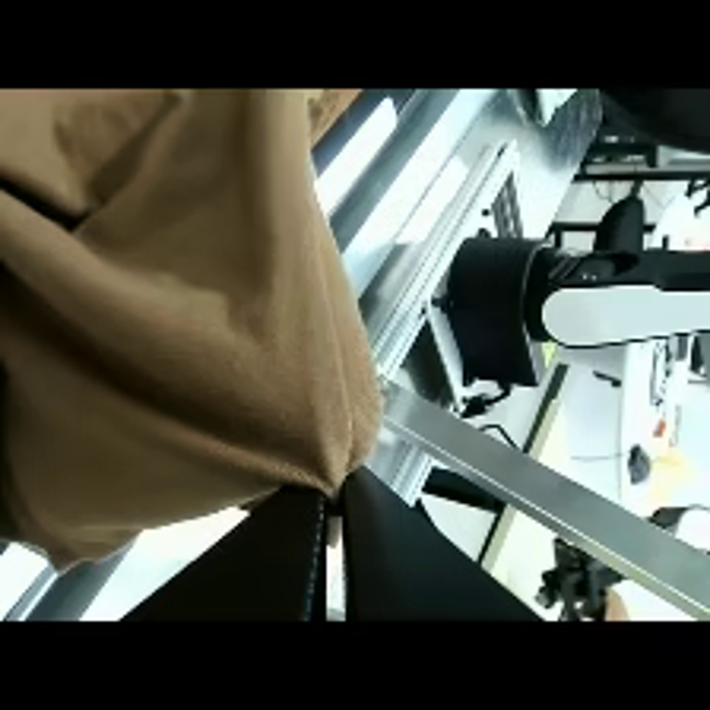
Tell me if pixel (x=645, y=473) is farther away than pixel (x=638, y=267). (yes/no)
Yes
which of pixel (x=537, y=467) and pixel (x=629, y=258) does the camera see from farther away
Pixel (x=629, y=258) is the farther one.
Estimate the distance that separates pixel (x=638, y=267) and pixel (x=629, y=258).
roughly 0.022 m
